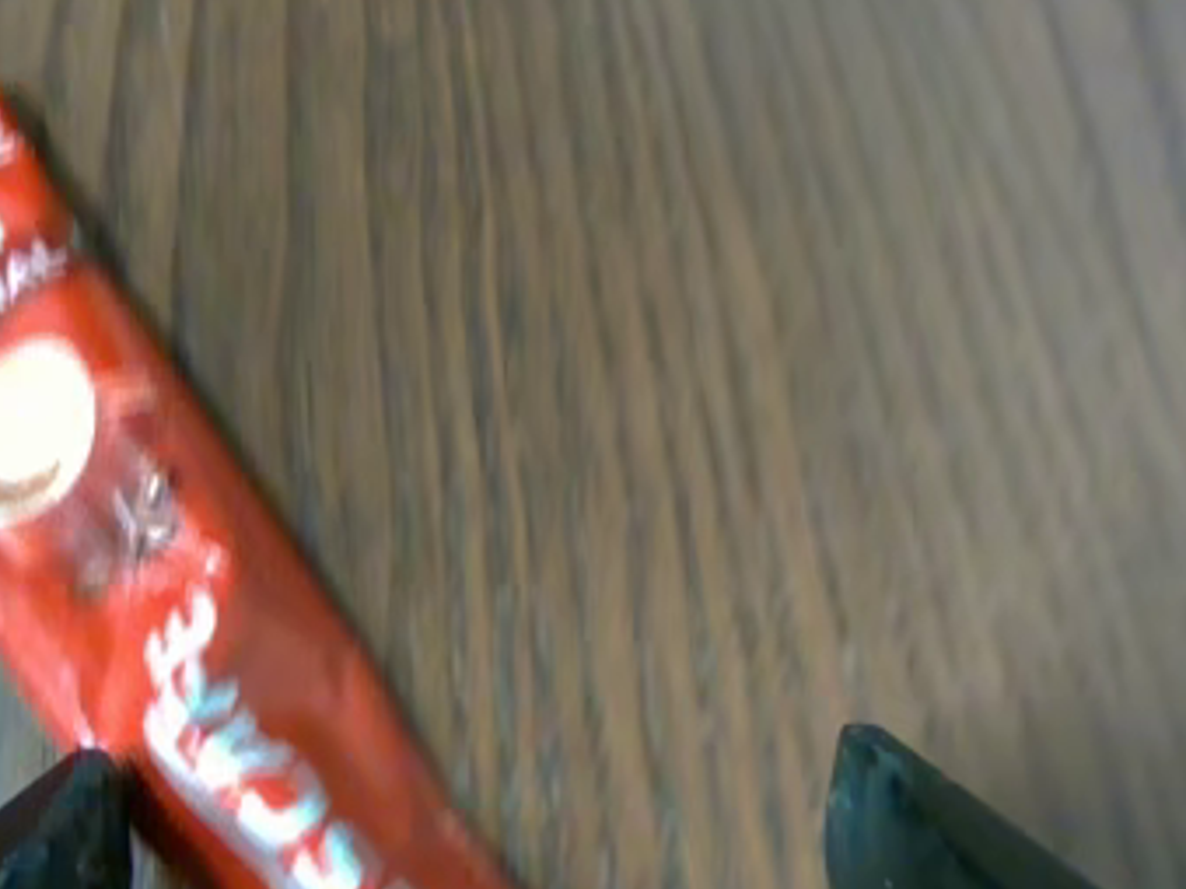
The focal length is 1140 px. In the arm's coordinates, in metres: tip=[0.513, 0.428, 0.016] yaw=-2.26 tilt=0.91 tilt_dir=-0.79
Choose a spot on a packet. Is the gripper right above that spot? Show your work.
Packet: at (190, 663)
Spot straight below the gripper: (439, 854)
Error right in the picture ≈ -0.023 m
Error up in the picture ≈ 0.016 m
Picture right, in the arm's axes = (cos(yaw), sin(yaw)) = (cos(-2.26), sin(-2.26)) = (-0.636, -0.772)
Picture up, in the arm's axes = (-sin(yaw), cos(yaw)) = (0.772, -0.636)
Move = error right · picture right + error up · picture up = -0.023 · (-0.636, -0.772) + 0.016 · (0.772, -0.636) = (0.027, 0.008) m
New position = tip + move = (0.513, 0.428) + (0.027, 0.008) = (0.540, 0.436) m
Length of the move = √(0.027² + 0.008²) = 0.028 m
Lined up (within 0.02 m)? 0.028 ≥ 0.02, so no
